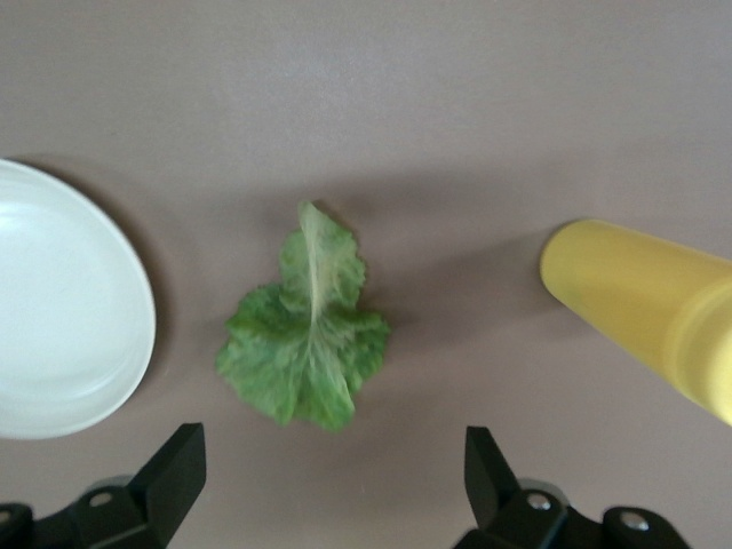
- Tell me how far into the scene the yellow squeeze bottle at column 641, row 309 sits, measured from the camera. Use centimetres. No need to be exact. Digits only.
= 22
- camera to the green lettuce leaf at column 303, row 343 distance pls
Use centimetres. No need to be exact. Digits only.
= 32
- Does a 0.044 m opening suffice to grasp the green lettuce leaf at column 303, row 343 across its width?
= Nope.
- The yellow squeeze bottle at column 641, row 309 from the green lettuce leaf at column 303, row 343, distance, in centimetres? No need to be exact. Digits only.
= 21
